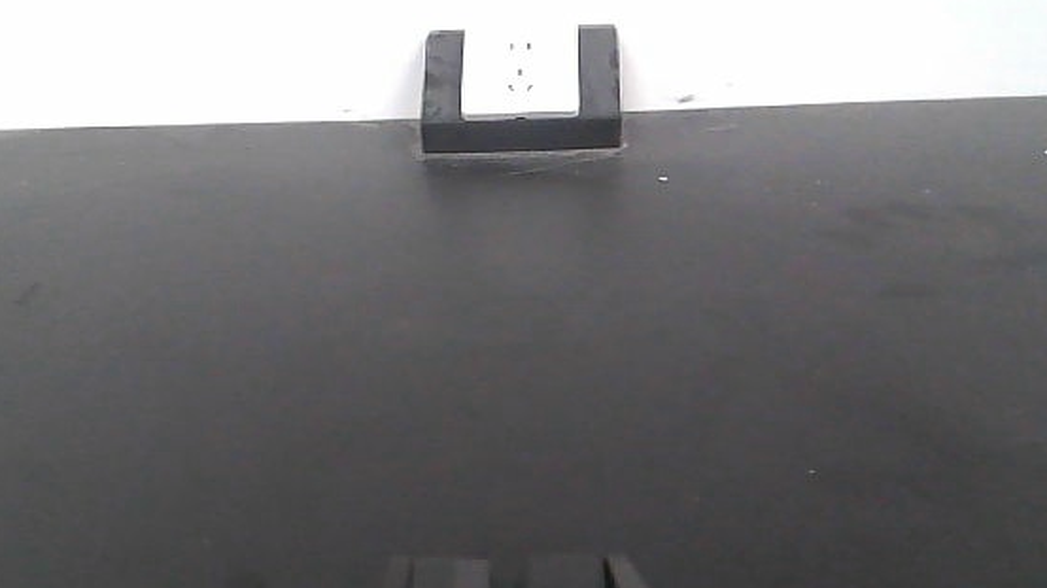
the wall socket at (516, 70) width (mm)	88
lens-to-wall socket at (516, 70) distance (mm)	702
